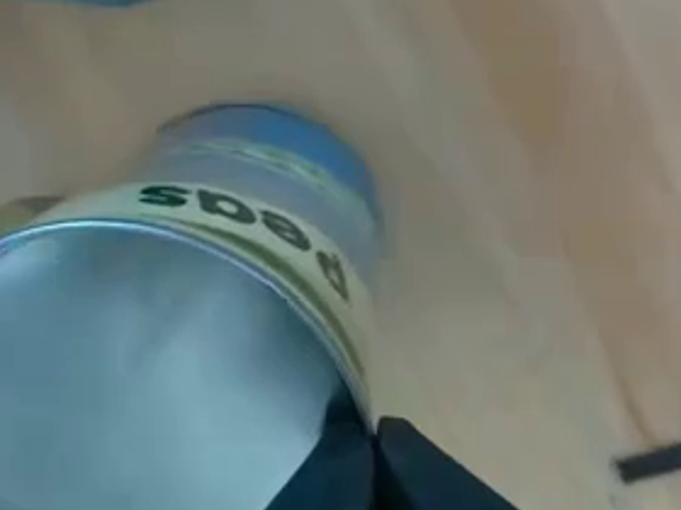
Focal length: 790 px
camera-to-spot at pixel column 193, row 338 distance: 114 millimeters
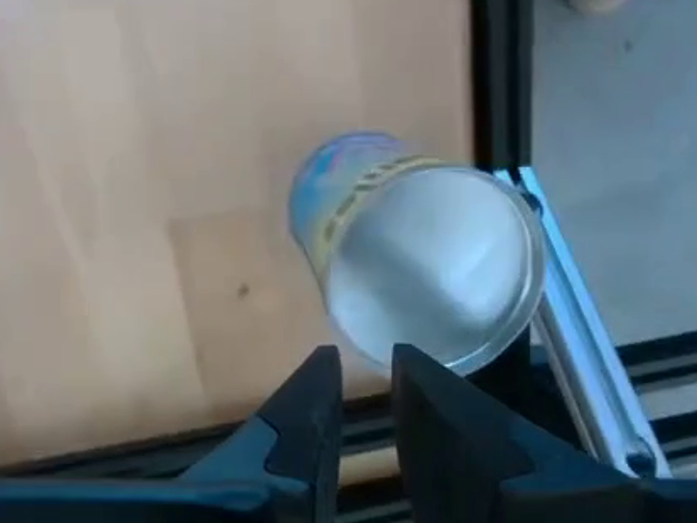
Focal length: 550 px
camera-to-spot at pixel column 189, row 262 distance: 252 millimeters
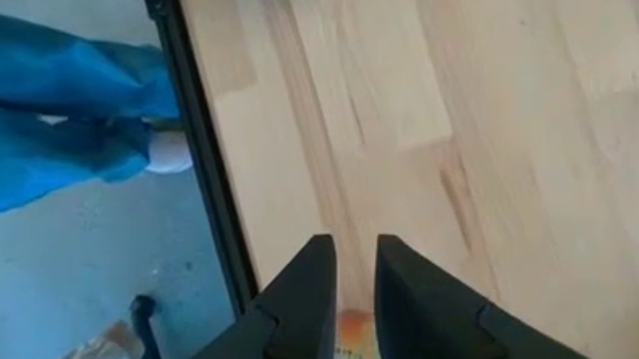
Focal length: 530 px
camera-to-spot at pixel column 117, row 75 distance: 1125 millimeters
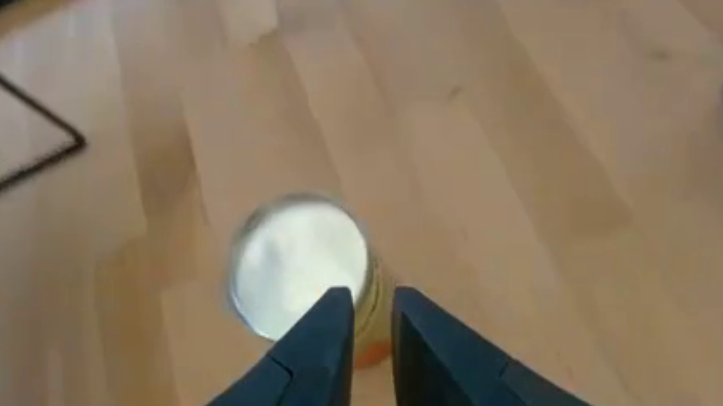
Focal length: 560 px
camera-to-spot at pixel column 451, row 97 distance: 368 millimeters
